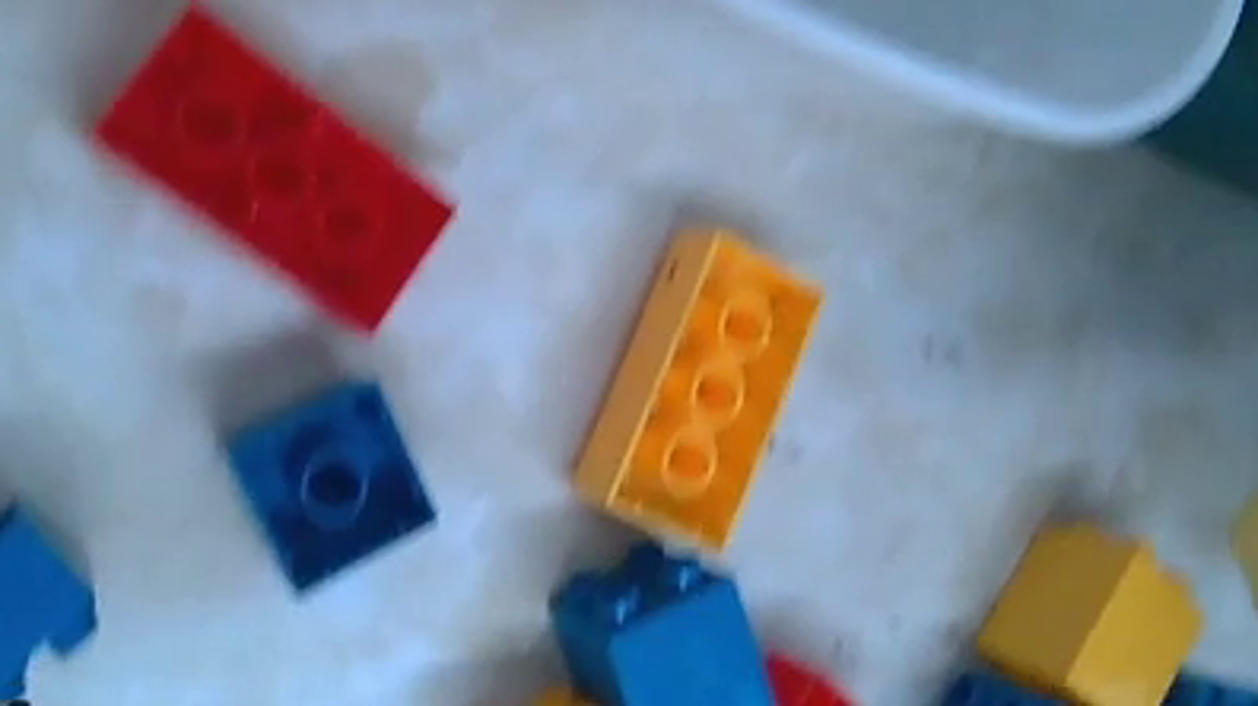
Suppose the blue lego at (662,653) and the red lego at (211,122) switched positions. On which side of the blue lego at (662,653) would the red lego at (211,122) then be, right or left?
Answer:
Right.
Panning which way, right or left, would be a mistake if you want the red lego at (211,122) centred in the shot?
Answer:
Right.
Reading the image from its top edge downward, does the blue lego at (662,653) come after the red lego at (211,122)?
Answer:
Yes.
